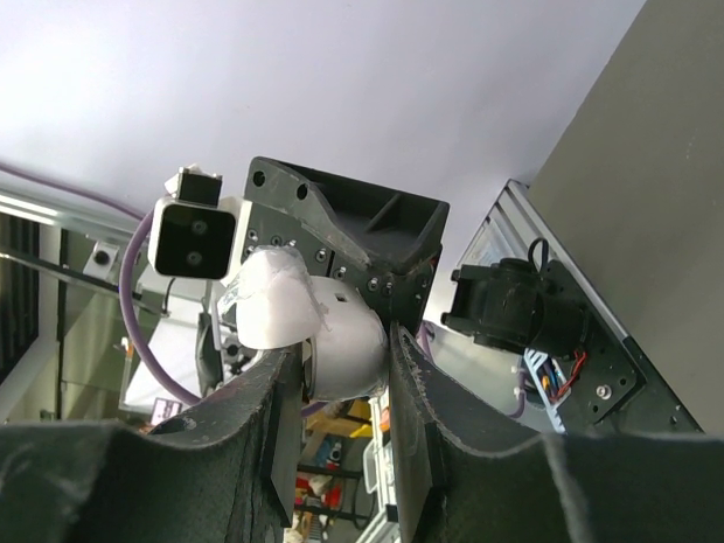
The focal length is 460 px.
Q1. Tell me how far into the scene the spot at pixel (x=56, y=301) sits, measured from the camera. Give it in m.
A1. 3.896

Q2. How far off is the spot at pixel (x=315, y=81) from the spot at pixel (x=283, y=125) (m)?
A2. 0.078

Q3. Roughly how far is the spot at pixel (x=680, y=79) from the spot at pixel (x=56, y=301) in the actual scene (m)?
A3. 4.554

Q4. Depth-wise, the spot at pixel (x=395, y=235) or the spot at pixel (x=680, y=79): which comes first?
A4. spot at pixel (x=395, y=235)

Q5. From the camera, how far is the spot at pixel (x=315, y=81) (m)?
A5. 0.621

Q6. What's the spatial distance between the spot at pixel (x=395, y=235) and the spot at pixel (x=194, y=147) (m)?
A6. 0.572

